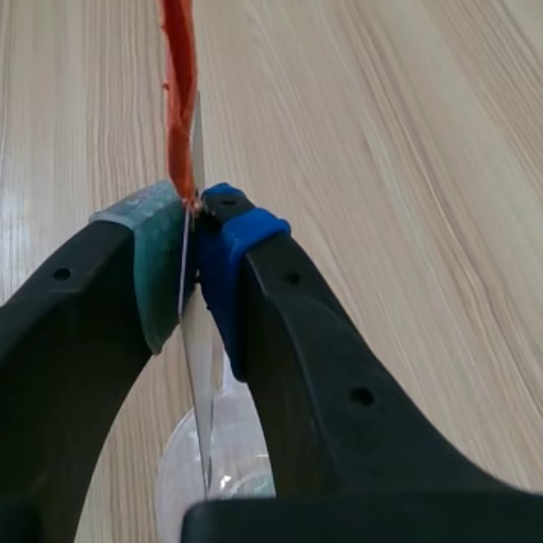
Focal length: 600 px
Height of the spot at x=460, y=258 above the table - 0.0 inches.
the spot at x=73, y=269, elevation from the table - 11.5 inches.
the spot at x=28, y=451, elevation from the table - 11.6 inches.
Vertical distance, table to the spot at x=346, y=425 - 12.1 inches.
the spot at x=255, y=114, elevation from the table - 0.0 inches.
